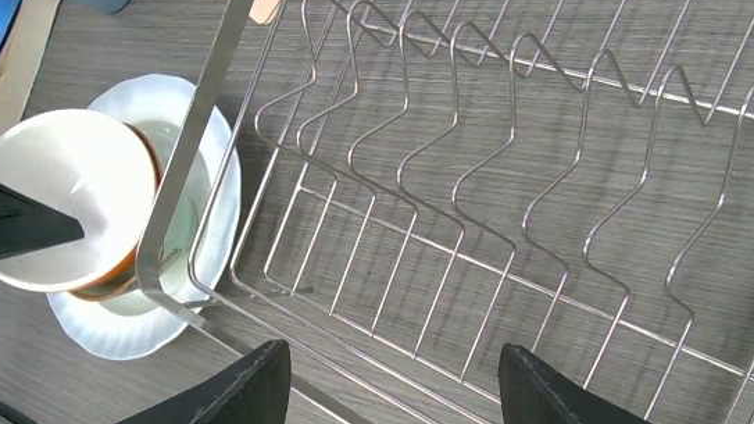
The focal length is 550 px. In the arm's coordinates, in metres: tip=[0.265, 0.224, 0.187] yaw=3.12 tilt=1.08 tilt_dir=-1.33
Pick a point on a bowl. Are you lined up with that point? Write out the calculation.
Bowl: at (81, 161)
Going straight down, the gripper lands at: (532, 364)
Gap right in the picture ≈ -0.264 m
Gap up in the picture ≈ 0.128 m
Picture right, in the arm's axes = (cos(yaw), sin(yaw)) = (cos(3.12), sin(3.12)) = (-1.000, 0.022)
Picture up, in the arm's axes = (-sin(yaw), cos(yaw)) = (-0.022, -1.000)
Move = gap right · picture right + gap up · picture up = -0.264 · (-1.000, 0.022) + 0.128 · (-0.022, -1.000) = (0.261, -0.134) m
Target = tip + move = (0.265, 0.224) + (0.261, -0.134) = (0.526, 0.090) m
Distance to move = √(0.261² + (-0.134)²) = 0.293 m
Lined up (within 0.02 m)? 0.293 ≥ 0.02, so no
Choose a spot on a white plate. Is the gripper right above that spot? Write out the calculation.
White plate: at (127, 327)
Going straight down, the gripper lands at: (532, 364)
Gap right in the picture ≈ -0.278 m
Gap up in the picture ≈ 0.026 m
Picture right, in the arm's axes = (cos(yaw), sin(yaw)) = (cos(3.12), sin(3.12)) = (-1.000, 0.022)
Picture up, in the arm's axes = (-sin(yaw), cos(yaw)) = (-0.022, -1.000)
Move = gap right · picture right + gap up · picture up = -0.278 · (-1.000, 0.022) + 0.026 · (-0.022, -1.000) = (0.277, -0.032) m
Target = tip + move = (0.265, 0.224) + (0.277, -0.032) = (0.542, 0.192) m
Distance to move = √(0.277² + (-0.032)²) = 0.279 m
Lined up (within 0.02 m)? 0.279 ≥ 0.02, so no
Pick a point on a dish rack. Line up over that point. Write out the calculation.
Dish rack: at (568, 160)
Going straight down, the gripper lands at: (532, 364)
Gap right in the picture ≈ 0.024 m
Gap up in the picture ≈ 0.113 m
Picture right, in the arm's axes = (cos(yaw), sin(yaw)) = (cos(3.12), sin(3.12)) = (-1.000, 0.022)
Picture up, in the arm's axes = (-sin(yaw), cos(yaw)) = (-0.022, -1.000)
Move = gap right · picture right + gap up · picture up = 0.024 · (-1.000, 0.022) + 0.113 · (-0.022, -1.000) = (-0.026, -0.112) m
Target = tip + move = (0.265, 0.224) + (-0.026, -0.112) = (0.239, 0.112) m
Distance to move = √((-0.026)² + (-0.112)²) = 0.115 m
Already lined up (within 0.02 m)? 0.115 ≥ 0.02, so no
